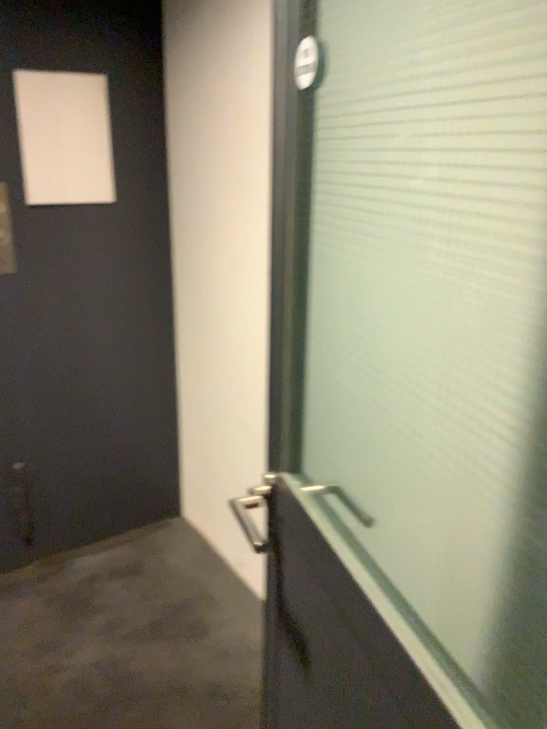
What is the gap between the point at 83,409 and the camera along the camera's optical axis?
95.0 inches

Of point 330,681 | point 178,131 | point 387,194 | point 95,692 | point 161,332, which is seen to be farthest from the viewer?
point 161,332

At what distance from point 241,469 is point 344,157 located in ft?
5.53

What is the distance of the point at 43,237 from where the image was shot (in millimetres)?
2164

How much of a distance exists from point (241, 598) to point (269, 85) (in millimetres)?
1846

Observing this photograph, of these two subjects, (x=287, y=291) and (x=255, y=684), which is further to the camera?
(x=255, y=684)

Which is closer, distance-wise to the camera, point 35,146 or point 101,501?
point 35,146

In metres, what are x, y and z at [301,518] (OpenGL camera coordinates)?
(0.04, -0.24, -0.96)

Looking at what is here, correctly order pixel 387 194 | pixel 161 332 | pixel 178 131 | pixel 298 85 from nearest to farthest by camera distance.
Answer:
pixel 387 194 < pixel 298 85 < pixel 178 131 < pixel 161 332

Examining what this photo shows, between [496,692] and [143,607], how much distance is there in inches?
72.9

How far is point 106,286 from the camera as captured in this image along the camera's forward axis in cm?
233

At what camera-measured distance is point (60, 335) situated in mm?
2289

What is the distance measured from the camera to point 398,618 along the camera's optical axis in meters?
0.73

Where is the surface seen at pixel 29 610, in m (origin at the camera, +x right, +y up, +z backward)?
(-0.87, -0.88, -2.22)

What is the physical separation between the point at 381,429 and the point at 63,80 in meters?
1.86

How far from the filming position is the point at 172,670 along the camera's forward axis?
1970 millimetres

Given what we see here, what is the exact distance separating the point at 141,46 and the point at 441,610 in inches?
81.8

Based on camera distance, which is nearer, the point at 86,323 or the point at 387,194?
the point at 387,194

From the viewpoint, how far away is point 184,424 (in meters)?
2.60

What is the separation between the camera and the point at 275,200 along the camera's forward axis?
923 mm

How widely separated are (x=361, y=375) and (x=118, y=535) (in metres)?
2.15

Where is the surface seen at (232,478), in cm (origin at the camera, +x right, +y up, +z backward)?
(-15, -43, -234)

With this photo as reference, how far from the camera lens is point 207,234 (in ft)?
6.96
